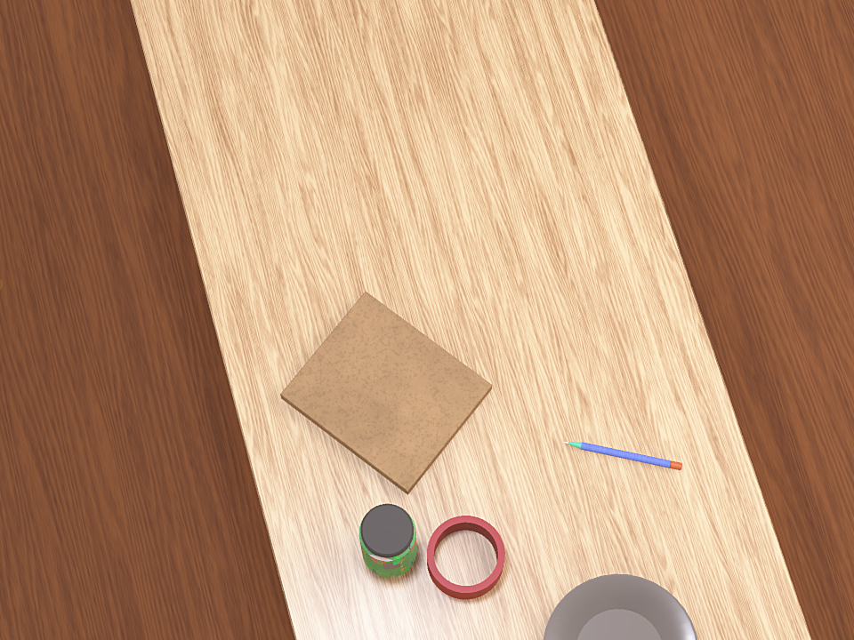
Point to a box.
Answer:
(386, 392)

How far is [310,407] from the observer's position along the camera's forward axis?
2.350 m

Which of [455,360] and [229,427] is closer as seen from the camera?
[455,360]

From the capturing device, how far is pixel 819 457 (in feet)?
10.818

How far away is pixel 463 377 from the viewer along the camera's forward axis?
236.1 centimetres

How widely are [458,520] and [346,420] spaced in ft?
0.620

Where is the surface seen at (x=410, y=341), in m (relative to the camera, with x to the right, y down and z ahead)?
(-0.020, 0.027, 2.375)

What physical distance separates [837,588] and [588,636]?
42.21 inches

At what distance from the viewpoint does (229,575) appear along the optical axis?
3237mm

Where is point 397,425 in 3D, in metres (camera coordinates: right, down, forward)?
(-0.036, 0.129, 2.343)

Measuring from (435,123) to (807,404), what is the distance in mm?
1133

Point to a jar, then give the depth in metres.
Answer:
(388, 540), 2.186 metres

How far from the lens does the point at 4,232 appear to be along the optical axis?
11.230ft

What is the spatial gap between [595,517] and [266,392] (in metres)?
0.433

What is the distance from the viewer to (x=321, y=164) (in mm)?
2469

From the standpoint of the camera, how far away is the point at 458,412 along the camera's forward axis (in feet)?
7.702

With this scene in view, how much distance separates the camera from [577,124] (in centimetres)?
248.6

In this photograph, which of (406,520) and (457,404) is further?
(457,404)

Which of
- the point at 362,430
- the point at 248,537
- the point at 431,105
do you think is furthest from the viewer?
the point at 248,537
